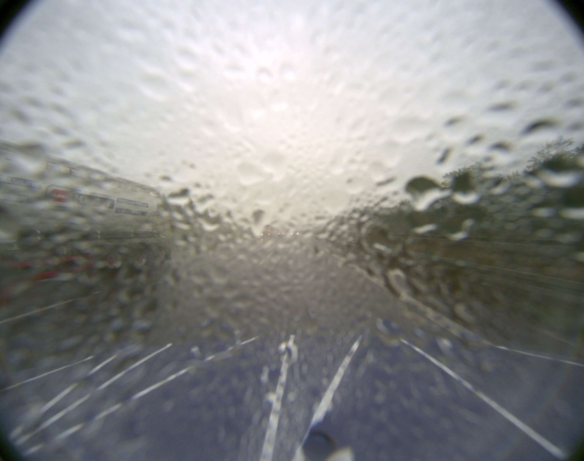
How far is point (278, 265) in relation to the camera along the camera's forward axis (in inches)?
382

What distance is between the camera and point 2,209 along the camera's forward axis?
4.55 m

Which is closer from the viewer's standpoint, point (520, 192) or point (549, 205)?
point (549, 205)

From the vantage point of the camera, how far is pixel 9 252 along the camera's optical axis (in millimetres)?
4826

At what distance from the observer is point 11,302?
4.86 meters

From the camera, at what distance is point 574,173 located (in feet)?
69.3

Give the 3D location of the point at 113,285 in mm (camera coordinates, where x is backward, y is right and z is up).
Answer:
(-6603, -5795, -1688)

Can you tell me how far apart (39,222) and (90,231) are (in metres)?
1.48

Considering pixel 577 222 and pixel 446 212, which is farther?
pixel 446 212

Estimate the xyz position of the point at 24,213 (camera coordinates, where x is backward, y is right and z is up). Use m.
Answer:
(-4.95, -6.48, 0.46)

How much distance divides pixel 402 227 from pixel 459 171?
1852cm

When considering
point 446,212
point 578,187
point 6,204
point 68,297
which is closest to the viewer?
point 6,204

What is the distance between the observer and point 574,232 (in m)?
21.3

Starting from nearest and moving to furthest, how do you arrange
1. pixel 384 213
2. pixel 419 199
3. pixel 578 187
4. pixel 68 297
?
pixel 68 297 < pixel 578 187 < pixel 419 199 < pixel 384 213

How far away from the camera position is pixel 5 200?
15.1 ft

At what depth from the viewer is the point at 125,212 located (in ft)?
25.7

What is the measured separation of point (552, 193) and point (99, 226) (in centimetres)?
4162

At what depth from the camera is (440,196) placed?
41.6 metres

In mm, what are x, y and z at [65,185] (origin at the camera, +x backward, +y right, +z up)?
(-5937, -6597, 1362)

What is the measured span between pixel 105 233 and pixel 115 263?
3.72 ft

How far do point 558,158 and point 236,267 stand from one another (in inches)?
1466

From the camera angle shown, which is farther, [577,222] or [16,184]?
[577,222]

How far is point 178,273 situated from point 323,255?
312 inches
